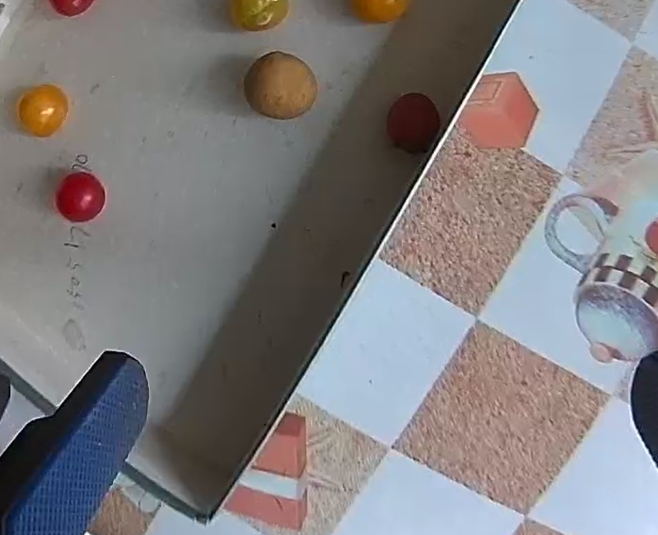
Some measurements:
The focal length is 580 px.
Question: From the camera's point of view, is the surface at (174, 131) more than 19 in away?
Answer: No

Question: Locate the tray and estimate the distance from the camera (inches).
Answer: (177, 483), 8 in

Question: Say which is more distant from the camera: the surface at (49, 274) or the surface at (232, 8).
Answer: The surface at (49, 274)

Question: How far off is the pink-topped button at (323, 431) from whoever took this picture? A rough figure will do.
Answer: Not in this picture

